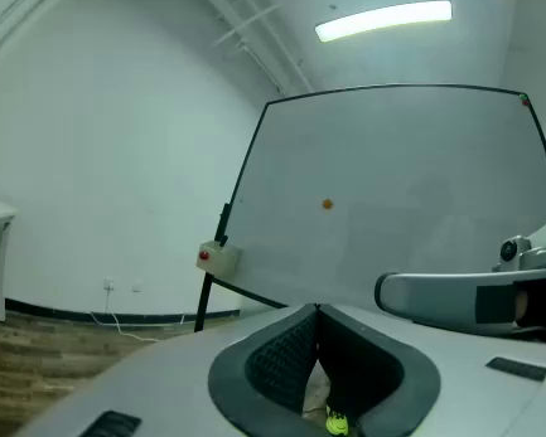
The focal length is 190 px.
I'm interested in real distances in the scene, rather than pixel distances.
spatial distance point <136, 222> to point <396, 255> ... 203.8cm.
point <396, 255> camera range ... 46.2cm.
point <266, 215> vs point <136, 222> farther ... Point <136, 222>.
point <249, 188> z-depth ... 83.7cm.
